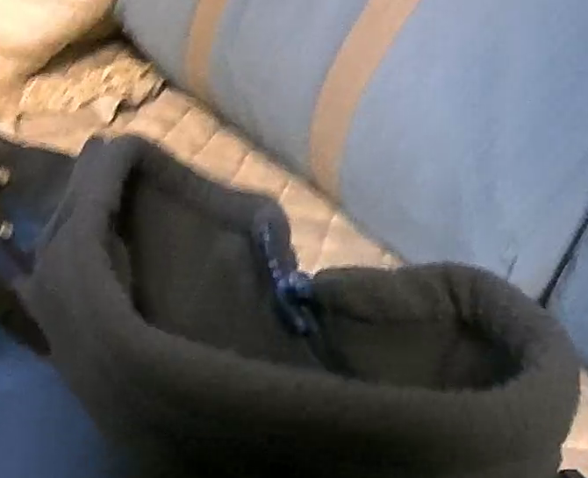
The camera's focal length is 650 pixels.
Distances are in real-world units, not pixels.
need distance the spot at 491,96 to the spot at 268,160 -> Around 0.240 m
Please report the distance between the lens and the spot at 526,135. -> Around 0.384 m
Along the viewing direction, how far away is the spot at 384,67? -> Around 0.458 m
